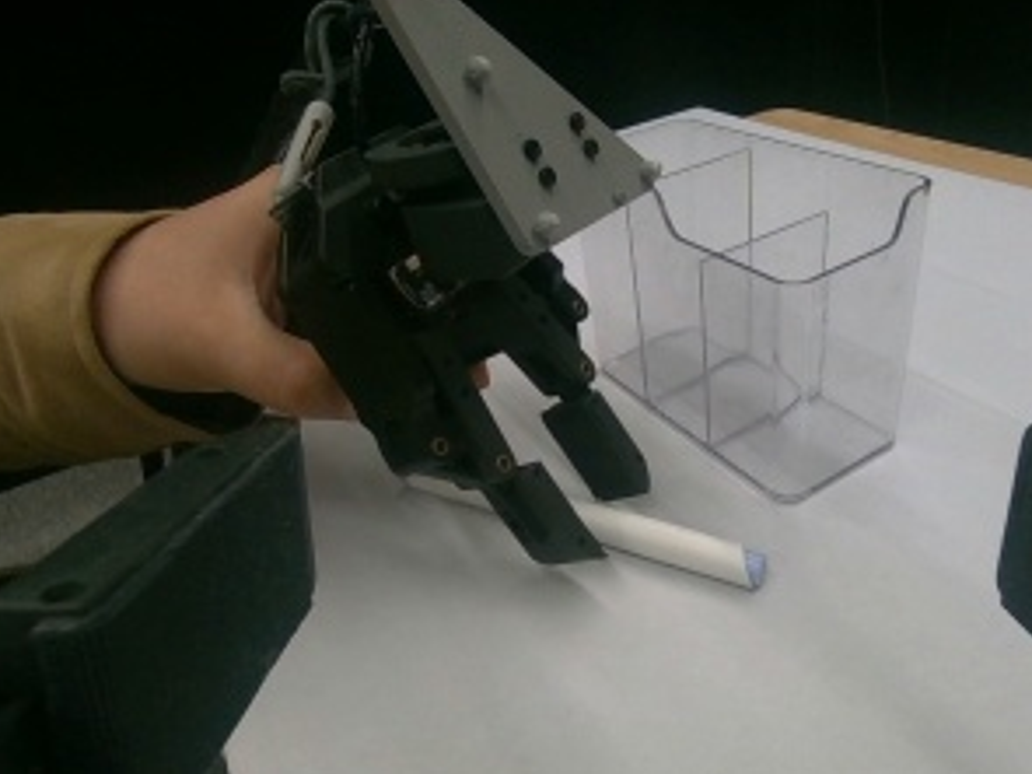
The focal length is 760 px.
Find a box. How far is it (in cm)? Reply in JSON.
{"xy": [750, 271], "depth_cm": 23.0}
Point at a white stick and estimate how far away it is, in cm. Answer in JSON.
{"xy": [648, 537], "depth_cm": 24.8}
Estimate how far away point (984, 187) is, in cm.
48.8
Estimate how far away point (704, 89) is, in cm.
133.8
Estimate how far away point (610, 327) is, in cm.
32.7
